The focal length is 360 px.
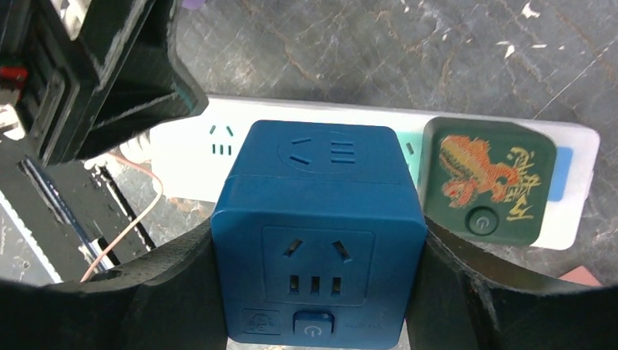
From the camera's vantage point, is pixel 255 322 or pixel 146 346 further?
pixel 255 322

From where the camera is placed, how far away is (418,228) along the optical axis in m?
0.097

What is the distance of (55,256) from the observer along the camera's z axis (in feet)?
1.216

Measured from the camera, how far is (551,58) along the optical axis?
22.2 centimetres

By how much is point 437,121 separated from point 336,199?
121 millimetres

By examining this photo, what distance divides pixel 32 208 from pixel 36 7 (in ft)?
1.023

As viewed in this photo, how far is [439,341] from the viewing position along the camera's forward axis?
0.289 ft

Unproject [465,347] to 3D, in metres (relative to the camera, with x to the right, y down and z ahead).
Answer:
(0.032, 0.035, 0.072)

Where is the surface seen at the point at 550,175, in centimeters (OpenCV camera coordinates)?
(11.1, 0.0, 16.1)

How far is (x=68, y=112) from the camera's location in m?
0.122

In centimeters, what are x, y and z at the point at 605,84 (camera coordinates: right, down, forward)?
(18.7, -5.7, 21.8)

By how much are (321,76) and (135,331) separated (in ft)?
0.739

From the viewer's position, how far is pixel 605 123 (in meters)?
0.223

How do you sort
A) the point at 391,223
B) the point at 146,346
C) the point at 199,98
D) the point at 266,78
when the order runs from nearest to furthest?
1. the point at 146,346
2. the point at 391,223
3. the point at 199,98
4. the point at 266,78

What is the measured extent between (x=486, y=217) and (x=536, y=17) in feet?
0.463

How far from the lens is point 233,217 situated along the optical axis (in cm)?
9.8

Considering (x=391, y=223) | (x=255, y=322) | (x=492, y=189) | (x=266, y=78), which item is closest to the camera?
(x=391, y=223)

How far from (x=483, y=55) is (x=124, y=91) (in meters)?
0.212

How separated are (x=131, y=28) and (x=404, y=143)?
170 mm

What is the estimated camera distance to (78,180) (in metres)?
0.343

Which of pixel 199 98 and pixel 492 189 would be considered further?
pixel 199 98

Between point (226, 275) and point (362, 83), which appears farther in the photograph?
point (362, 83)

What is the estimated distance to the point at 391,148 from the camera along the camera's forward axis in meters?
0.126
